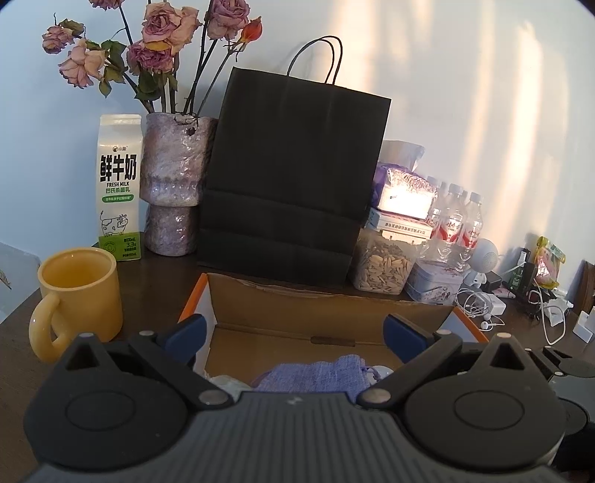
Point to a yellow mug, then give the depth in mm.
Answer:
(80, 294), 198 mm

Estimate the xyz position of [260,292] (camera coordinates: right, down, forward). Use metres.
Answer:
(-0.039, 0.049, 0.301)

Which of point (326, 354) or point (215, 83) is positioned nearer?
point (326, 354)

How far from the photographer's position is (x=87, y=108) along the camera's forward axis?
1.417 feet

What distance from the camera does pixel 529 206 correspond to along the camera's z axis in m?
0.570

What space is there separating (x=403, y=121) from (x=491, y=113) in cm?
25.5

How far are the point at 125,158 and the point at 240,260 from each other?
0.251m

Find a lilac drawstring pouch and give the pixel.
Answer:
[316,375]

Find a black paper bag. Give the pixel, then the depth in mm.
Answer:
(293, 178), 416 mm

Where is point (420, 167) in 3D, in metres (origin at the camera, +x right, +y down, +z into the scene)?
(0.263, -0.170, 0.525)

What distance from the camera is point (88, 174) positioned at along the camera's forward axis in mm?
486

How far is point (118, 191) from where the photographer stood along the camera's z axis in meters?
0.351

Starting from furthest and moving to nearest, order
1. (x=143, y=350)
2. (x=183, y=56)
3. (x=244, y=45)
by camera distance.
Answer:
(x=183, y=56) → (x=244, y=45) → (x=143, y=350)

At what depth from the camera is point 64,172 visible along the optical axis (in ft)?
1.569

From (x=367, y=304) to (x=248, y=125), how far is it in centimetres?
30.5

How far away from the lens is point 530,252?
23.40 inches

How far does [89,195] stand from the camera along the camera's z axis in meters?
0.504

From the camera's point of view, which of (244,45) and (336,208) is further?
(336,208)

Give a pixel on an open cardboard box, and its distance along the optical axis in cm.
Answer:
(327, 297), 30.9 cm

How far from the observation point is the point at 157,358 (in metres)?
0.072

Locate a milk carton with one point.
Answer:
(119, 186)

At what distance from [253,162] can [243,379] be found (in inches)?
11.99
